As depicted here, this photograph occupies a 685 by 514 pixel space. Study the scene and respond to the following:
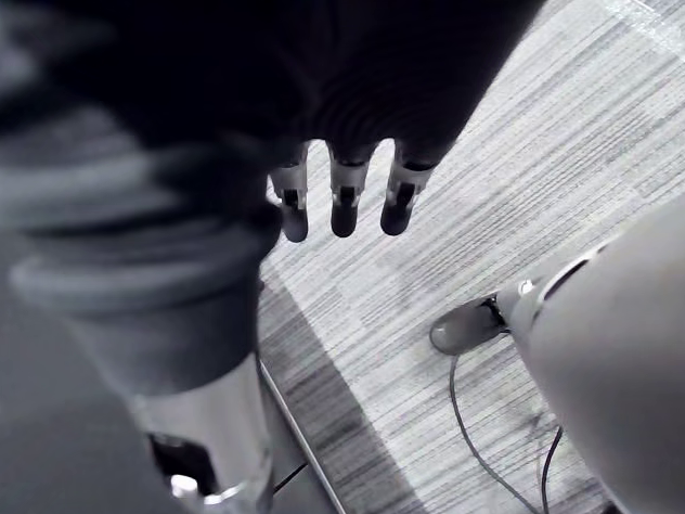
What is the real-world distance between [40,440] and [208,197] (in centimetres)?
23.7

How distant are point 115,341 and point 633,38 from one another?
0.757m

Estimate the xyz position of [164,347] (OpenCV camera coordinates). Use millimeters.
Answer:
(-36, 18, 65)

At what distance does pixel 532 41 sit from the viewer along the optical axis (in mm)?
562

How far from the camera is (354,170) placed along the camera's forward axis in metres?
0.172

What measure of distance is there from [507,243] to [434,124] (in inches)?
19.57

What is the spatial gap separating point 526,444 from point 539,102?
530mm

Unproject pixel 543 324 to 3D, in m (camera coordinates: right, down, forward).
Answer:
(0.090, 0.030, 0.148)

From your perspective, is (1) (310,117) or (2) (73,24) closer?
(2) (73,24)

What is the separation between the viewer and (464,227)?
1.805 feet

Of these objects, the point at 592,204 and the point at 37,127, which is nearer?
the point at 37,127

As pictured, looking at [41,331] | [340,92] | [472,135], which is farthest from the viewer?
[472,135]

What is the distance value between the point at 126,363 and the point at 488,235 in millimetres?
552

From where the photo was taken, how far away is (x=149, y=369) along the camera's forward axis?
0.067 meters

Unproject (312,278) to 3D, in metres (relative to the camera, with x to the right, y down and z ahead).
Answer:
(-0.057, 0.040, 0.621)

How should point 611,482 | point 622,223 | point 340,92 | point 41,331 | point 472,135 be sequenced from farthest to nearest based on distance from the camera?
1. point 472,135
2. point 622,223
3. point 41,331
4. point 611,482
5. point 340,92

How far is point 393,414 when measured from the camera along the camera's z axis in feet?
1.778

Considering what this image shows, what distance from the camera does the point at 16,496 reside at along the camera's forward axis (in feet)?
0.521

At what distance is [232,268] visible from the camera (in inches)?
2.60

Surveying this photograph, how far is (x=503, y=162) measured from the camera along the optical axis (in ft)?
1.791

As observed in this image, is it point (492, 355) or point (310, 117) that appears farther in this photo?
point (492, 355)

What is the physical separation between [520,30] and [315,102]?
44 mm

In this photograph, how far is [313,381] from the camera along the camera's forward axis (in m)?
0.592
